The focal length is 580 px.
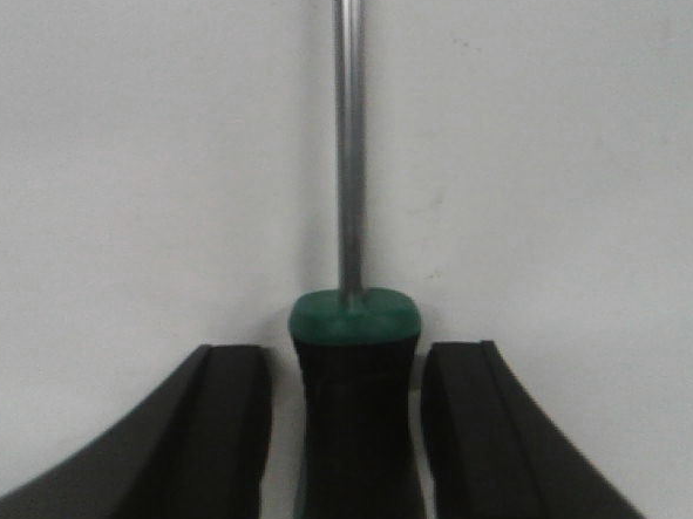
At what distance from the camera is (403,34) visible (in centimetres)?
12.0

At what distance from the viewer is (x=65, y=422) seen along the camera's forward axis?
131 millimetres

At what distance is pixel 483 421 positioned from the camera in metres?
0.086

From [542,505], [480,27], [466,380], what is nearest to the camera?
[542,505]

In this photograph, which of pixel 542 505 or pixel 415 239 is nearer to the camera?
pixel 542 505

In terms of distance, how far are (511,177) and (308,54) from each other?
52 millimetres

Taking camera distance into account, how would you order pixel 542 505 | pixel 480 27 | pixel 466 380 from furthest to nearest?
pixel 480 27, pixel 466 380, pixel 542 505

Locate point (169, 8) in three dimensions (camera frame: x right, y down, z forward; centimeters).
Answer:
(-3.5, -5.0, 11.4)

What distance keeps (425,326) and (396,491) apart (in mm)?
41

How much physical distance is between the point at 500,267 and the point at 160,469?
0.086 m

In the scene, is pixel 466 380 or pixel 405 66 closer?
pixel 466 380

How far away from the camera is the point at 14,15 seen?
11.2 centimetres

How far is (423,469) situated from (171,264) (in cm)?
6.7

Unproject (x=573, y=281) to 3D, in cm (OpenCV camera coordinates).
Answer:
(5.3, 0.5, 13.6)

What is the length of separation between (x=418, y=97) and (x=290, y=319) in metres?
0.054

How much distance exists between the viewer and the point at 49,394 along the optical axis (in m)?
0.129

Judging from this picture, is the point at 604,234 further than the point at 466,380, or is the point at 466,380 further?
the point at 604,234

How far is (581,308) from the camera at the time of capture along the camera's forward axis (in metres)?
0.138

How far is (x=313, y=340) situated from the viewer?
10.7 centimetres

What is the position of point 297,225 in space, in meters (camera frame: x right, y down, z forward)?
(-0.011, -0.007, 0.126)

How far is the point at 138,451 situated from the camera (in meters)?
0.074

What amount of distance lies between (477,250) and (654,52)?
0.057m

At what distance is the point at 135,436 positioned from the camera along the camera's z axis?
0.079 meters
